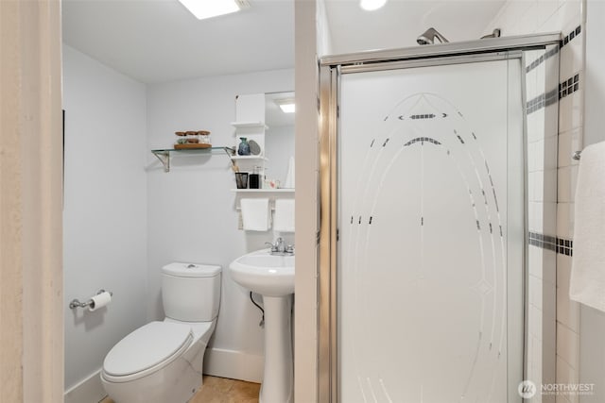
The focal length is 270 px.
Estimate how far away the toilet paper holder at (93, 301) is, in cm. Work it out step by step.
Edges: (69, 308), (112, 293)
Real size ≈ 28.3 cm
Size in the image = √((112 − 69)² + (308 − 293)²) = 46 px
Distance from the camera = focal length × real size / size in the image = 270 × 28.3 / 46 = 166.1 cm
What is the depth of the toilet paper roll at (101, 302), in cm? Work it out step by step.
Edges: (88, 309), (111, 293)
Real size ≈ 18.4 cm
Size in the image = √((111 − 88)² + (309 − 293)²) = 28 px
Distance from the camera = focal length × real size / size in the image = 270 × 18.4 / 28 = 177.4 cm
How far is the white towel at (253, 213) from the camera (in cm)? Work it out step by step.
Edges: (255, 198), (255, 231)
Real size ≈ 23.9 cm
Size in the image = 231 − 198 = 33 px
Distance from the camera = focal length × real size / size in the image = 270 × 23.9 / 33 = 195.5 cm
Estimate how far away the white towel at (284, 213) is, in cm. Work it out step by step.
Edges: (284, 198), (284, 232)
Real size ≈ 23.7 cm
Size in the image = 232 − 198 = 34 px
Distance from the camera = focal length × real size / size in the image = 270 × 23.7 / 34 = 188.2 cm
